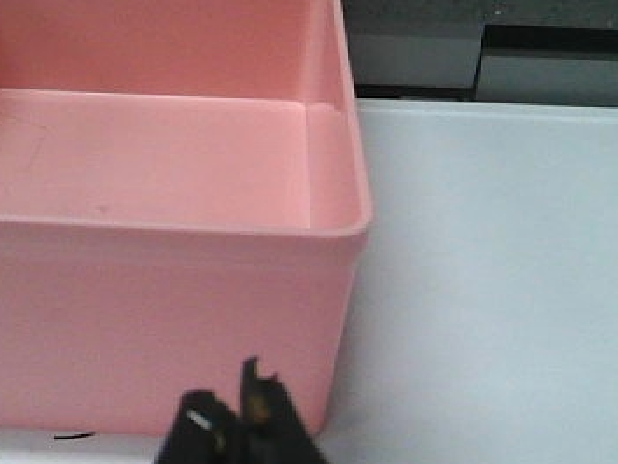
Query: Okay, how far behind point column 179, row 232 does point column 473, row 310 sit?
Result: About 14.2 centimeters.
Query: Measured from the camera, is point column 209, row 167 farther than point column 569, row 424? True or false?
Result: True.
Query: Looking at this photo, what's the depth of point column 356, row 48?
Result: About 58.4 centimeters.
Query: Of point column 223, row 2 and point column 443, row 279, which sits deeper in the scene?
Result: Point column 223, row 2.
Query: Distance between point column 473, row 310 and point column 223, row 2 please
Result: About 25.4 centimeters.
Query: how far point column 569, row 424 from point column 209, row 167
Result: About 24.0 centimeters.
